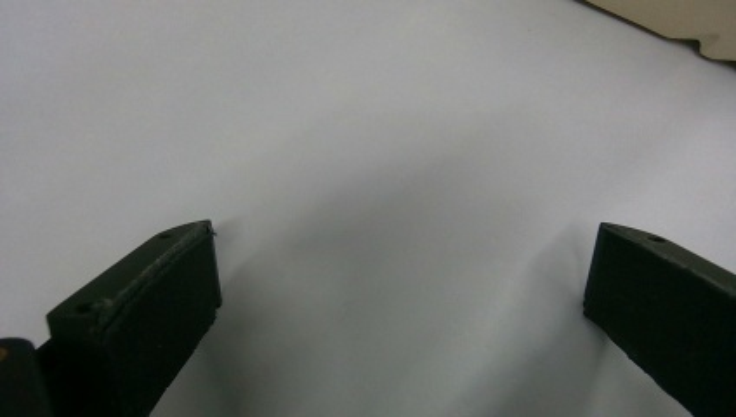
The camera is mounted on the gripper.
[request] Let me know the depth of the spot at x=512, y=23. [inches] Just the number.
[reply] 6.3
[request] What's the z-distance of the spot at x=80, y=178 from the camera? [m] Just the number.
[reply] 0.129
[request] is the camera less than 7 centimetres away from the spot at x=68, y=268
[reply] No
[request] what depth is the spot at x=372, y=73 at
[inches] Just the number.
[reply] 5.9
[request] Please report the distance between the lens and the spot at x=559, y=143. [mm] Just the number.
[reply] 137
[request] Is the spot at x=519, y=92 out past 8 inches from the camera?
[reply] No
